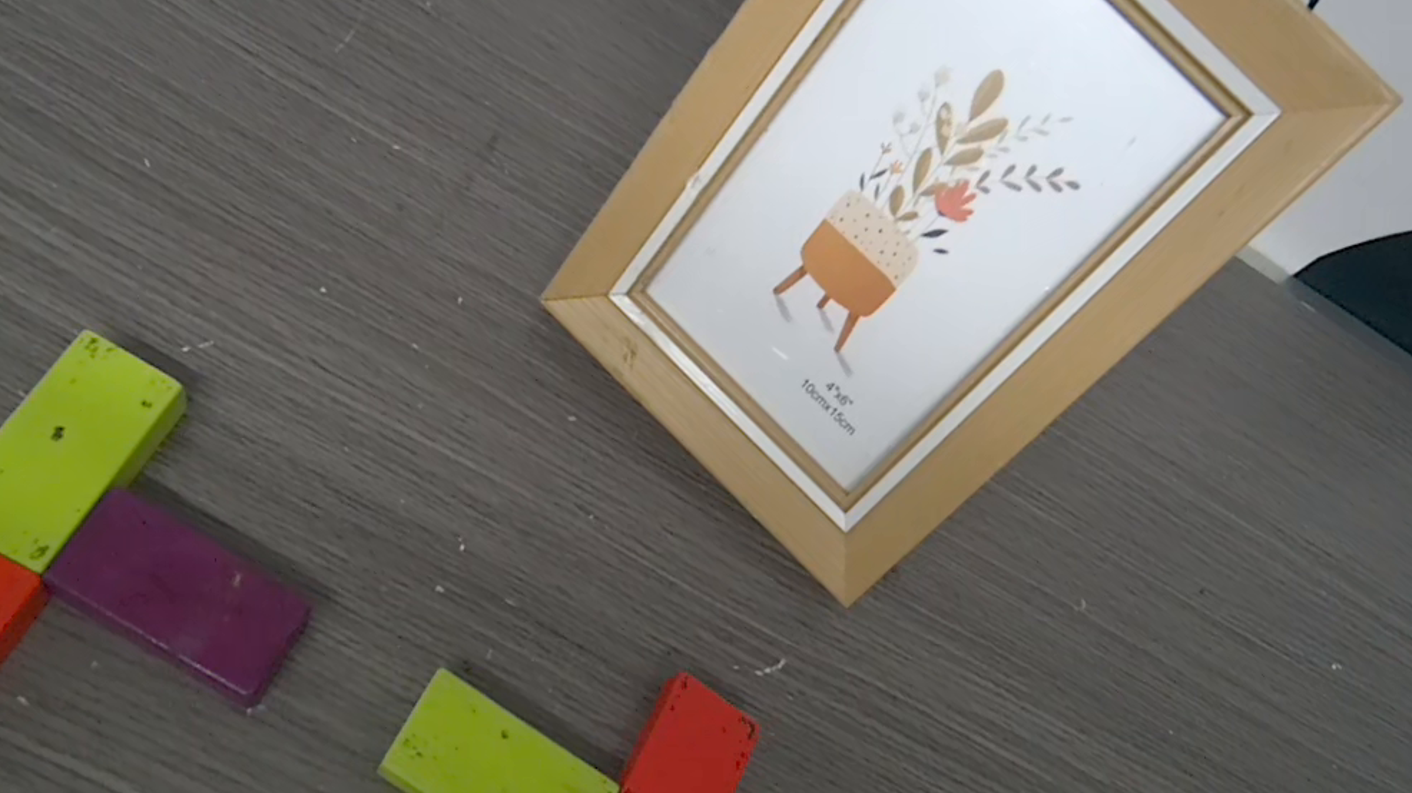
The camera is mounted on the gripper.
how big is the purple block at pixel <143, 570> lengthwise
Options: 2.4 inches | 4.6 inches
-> 2.4 inches
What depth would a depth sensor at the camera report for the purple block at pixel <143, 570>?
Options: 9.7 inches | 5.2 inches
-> 9.7 inches
